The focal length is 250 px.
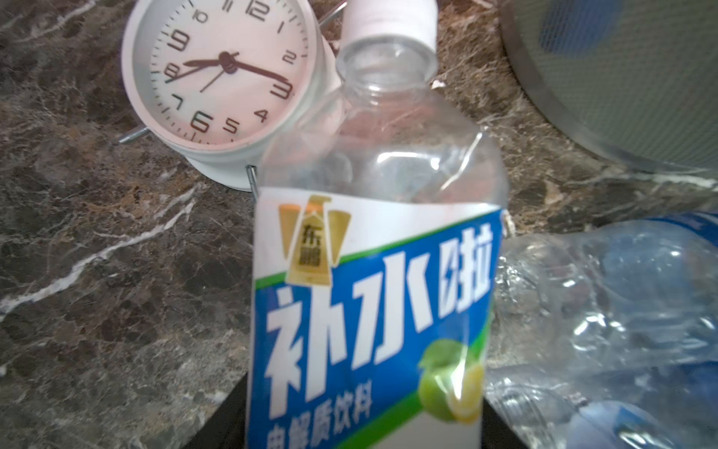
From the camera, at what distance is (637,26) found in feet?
0.36

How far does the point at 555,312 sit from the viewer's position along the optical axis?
0.11 meters

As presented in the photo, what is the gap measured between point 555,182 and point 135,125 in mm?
293

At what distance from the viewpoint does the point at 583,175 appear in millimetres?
166

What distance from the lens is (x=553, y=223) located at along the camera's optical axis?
164 mm

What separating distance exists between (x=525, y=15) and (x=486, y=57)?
0.03 metres

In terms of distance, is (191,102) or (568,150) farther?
(568,150)

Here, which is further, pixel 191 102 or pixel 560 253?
pixel 191 102

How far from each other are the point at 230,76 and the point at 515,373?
8.94 inches

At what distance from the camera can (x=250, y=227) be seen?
6.74 inches

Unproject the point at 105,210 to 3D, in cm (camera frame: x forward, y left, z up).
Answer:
(17.6, 17.2, 0.3)

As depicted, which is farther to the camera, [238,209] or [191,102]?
[238,209]

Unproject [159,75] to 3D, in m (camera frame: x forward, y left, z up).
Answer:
(0.134, 0.102, 0.070)

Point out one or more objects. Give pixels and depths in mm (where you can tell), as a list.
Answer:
- white clock (221,74): 135 mm
- clear plastic bottle (373,272)

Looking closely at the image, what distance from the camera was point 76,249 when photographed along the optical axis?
175 millimetres

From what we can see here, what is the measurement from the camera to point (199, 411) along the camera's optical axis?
0.16 metres

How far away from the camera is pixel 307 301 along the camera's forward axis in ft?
0.17

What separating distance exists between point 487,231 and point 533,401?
158mm
